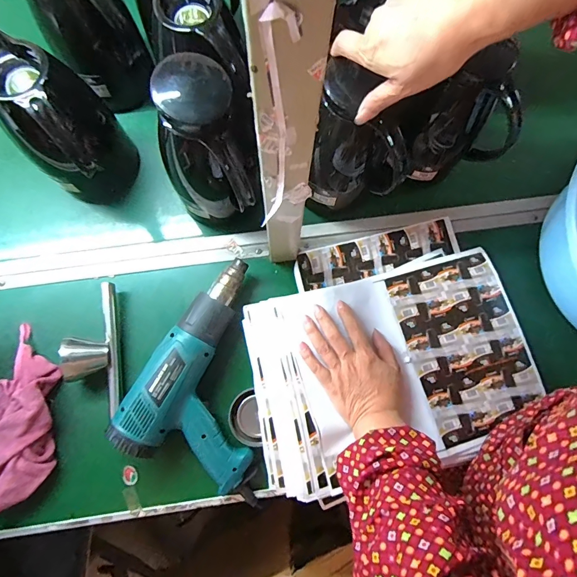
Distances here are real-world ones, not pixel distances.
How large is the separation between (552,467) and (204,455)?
14.94 inches

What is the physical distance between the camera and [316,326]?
0.490 m

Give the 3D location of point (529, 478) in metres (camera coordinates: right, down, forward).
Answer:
(0.169, 0.133, 0.258)

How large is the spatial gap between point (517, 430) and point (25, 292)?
2.252 feet

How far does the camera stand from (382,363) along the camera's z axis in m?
0.476

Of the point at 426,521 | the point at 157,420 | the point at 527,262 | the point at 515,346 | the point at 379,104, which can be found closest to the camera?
the point at 426,521

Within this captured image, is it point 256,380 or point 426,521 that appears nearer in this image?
point 426,521

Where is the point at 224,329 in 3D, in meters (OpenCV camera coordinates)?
(-0.088, 0.057, 0.503)

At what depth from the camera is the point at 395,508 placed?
32.9 centimetres

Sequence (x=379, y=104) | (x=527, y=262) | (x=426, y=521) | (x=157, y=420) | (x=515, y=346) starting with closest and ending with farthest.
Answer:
(x=426, y=521) → (x=379, y=104) → (x=157, y=420) → (x=515, y=346) → (x=527, y=262)

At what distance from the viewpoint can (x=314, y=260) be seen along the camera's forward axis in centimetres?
56.2

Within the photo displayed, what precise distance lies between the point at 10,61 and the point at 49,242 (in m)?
0.247

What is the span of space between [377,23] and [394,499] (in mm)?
425

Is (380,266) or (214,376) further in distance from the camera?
(380,266)

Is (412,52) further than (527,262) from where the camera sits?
No

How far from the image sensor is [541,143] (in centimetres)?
68.5

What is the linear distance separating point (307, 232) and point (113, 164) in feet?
1.006

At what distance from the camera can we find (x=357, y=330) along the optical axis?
488 mm

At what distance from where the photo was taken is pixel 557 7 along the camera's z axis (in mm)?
256

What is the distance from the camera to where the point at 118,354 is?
51.2 centimetres

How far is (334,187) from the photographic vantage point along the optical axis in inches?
21.60

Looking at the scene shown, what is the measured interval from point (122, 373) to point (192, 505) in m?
0.202

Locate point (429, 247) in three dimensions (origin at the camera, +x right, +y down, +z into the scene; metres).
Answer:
(0.221, -0.064, 0.575)
